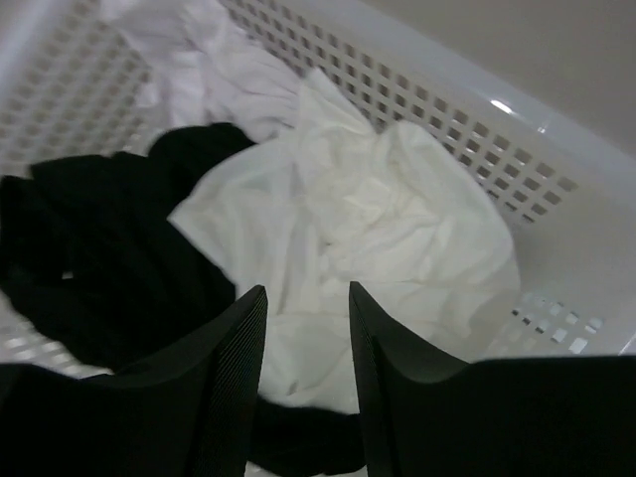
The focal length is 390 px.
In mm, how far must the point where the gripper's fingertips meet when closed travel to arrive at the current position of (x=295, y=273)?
82

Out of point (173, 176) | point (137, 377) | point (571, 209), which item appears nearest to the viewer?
point (137, 377)

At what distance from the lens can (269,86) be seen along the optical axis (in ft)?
0.767

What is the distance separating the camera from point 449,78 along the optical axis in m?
0.160

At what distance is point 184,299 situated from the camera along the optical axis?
0.778ft

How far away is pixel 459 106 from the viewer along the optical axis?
6.65 inches

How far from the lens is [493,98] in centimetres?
15.5

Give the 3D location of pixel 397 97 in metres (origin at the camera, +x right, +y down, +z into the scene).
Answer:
(0.040, -0.074, 0.201)

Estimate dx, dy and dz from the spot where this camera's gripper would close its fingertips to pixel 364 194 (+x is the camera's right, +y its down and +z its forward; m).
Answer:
(0.030, -0.047, 0.076)

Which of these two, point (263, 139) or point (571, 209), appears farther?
point (263, 139)

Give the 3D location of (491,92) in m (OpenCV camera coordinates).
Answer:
(0.068, -0.059, 0.155)

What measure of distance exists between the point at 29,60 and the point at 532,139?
0.264m

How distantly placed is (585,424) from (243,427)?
0.091m

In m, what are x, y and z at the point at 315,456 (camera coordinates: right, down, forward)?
(-0.002, 0.121, 0.219)

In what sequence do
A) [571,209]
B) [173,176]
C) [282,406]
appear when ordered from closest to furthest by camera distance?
[571,209] → [282,406] → [173,176]

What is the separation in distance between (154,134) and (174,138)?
26 mm

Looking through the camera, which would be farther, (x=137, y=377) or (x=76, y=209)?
(x=76, y=209)

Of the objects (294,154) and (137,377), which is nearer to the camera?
(137,377)

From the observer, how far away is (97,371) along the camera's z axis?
222 mm

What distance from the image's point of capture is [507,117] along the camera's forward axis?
6.12 inches

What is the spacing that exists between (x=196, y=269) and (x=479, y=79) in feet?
0.596

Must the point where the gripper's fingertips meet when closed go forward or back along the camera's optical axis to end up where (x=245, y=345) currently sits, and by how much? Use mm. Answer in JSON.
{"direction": "back", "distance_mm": 41}

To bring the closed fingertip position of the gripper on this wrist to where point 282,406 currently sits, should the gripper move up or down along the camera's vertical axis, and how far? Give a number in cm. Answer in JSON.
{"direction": "down", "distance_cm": 7.5}

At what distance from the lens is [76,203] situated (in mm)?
239

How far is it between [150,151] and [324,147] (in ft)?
0.384

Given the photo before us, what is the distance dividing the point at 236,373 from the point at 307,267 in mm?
136

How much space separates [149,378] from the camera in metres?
0.067
